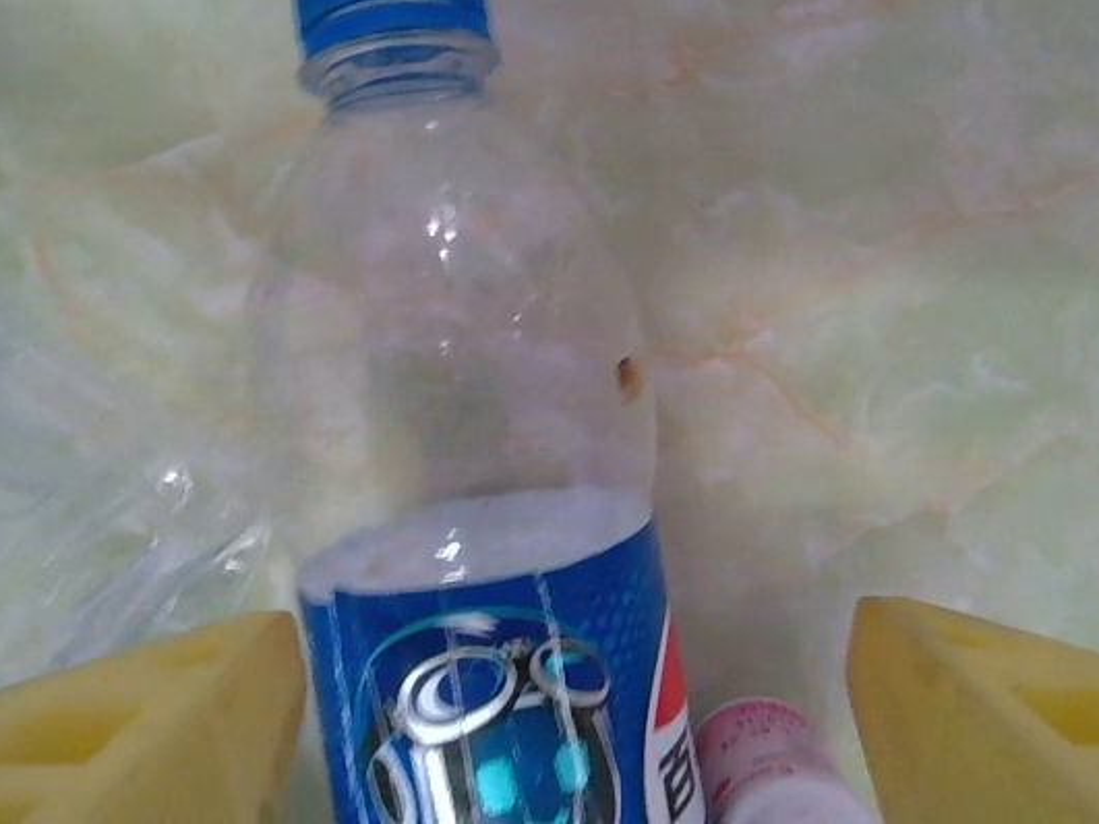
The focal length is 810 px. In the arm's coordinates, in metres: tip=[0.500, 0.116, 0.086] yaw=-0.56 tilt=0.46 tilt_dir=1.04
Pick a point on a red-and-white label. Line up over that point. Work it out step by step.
Red-and-white label: pixel (671, 783)
Where the gripper would land: (576, 606)
Offset right in the picture ≈ 0.014 m
Offset up in the picture ≈ -0.029 m
Picture right, in the arm's axes = (cos(yaw), sin(yaw)) = (cos(-0.56), sin(-0.56)) = (0.847, -0.531)
Picture up, in the arm's axes = (-sin(yaw), cos(yaw)) = (0.531, 0.847)
Move = offset right * picture right + offset up * picture up = 0.014 * (0.847, -0.531) + (-0.029) * (0.531, 0.847) = (-0.004, -0.032) m
Target = tip + move = (0.500, 0.116) + (-0.004, -0.032) = (0.496, 0.084) m
Length of the move = sqrt((-0.004)^2 + (-0.032)^2) = 0.032 m
Lined up before the move (within 0.02 m)? 0.032 >= 0.02, so no
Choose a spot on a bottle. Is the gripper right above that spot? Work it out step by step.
Bottle: pixel (446, 719)
Where the gripper would land: (576, 606)
Offset right in the picture ≈ -0.017 m
Offset up in the picture ≈ -0.014 m
Picture right, in the arm's axes = (cos(yaw), sin(yaw)) = (cos(-0.56), sin(-0.56)) = (0.847, -0.531)
Picture up, in the arm's axes = (-sin(yaw), cos(yaw)) = (0.531, 0.847)
Move = offset right * picture right + offset up * picture up = -0.017 * (0.847, -0.531) + (-0.014) * (0.531, 0.847) = (-0.022, -0.003) m
Target = tip + move = (0.500, 0.116) + (-0.022, -0.003) = (0.478, 0.113) m
Length of the move = sqrt((-0.022)^2 + (-0.003)^2) = 0.022 m
Lined up (within 0.02 m)? 0.022 >= 0.02, so no
